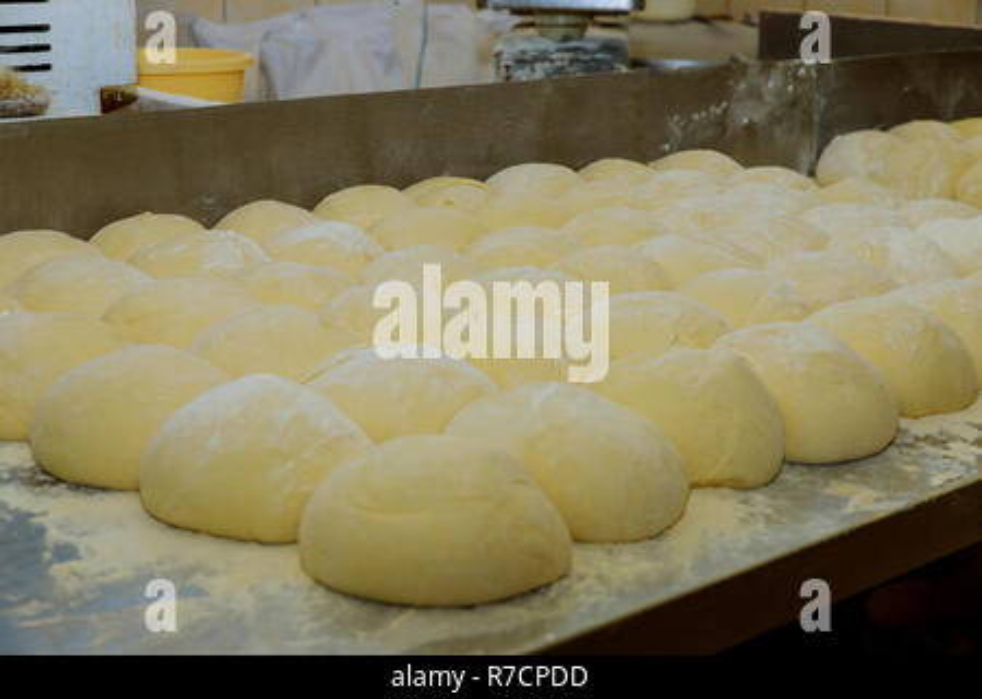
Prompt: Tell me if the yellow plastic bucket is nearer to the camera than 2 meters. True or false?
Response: false

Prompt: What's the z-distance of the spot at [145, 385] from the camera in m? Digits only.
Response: 2.50

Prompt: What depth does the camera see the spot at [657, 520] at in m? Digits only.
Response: 2.34

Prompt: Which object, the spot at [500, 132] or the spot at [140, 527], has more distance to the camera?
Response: spot at [500, 132]

